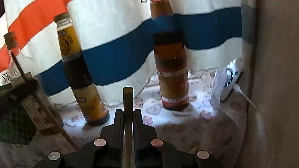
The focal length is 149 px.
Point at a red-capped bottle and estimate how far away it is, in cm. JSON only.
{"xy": [172, 61], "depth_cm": 26.7}
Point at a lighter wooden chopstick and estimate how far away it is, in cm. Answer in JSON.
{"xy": [127, 97], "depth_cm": 11.2}
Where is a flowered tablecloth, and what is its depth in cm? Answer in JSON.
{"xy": [200, 129], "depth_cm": 27.1}
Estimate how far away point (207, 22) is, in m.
0.211
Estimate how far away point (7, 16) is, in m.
0.238
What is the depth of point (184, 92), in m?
0.287
